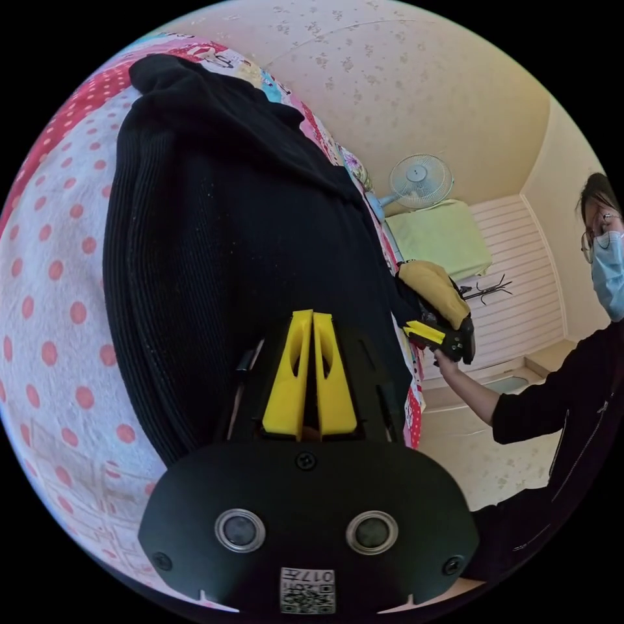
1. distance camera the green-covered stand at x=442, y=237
The z-distance from the camera to the green-covered stand at x=442, y=237 is 5.9 ft.
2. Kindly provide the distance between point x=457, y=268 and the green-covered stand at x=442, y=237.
The vector from point x=457, y=268 to the green-covered stand at x=442, y=237 has a length of 1.4 ft.
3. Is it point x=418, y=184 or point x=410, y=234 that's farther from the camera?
Of the pair point x=418, y=184 and point x=410, y=234, the one farther out is point x=410, y=234.
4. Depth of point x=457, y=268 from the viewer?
The range from the camera to point x=457, y=268 is 5.7 ft.
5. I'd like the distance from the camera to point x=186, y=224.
Along the camera's viewing axis, point x=186, y=224 is 0.3 ft out.
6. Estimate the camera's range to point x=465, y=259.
The camera depth at point x=465, y=259 is 5.5 ft.
